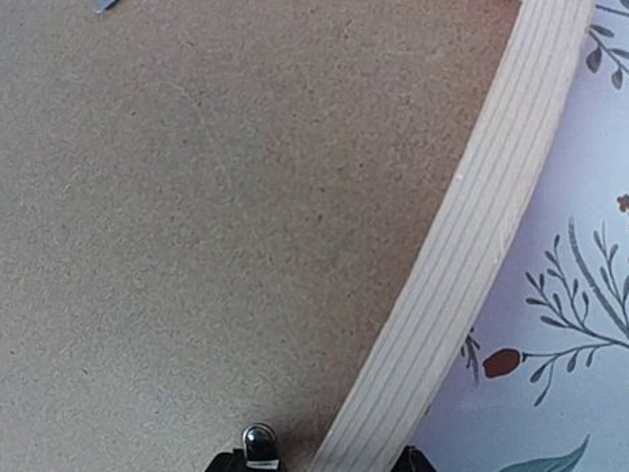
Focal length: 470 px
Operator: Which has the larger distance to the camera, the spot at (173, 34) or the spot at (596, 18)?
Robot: the spot at (173, 34)
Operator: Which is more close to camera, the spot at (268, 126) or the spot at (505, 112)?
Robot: the spot at (505, 112)
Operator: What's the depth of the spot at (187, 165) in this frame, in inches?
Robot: 4.5 inches
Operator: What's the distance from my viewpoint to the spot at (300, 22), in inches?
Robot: 4.3 inches
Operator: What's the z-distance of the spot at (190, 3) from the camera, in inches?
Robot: 4.8 inches
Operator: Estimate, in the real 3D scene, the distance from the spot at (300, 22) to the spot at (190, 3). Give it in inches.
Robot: 1.5 inches
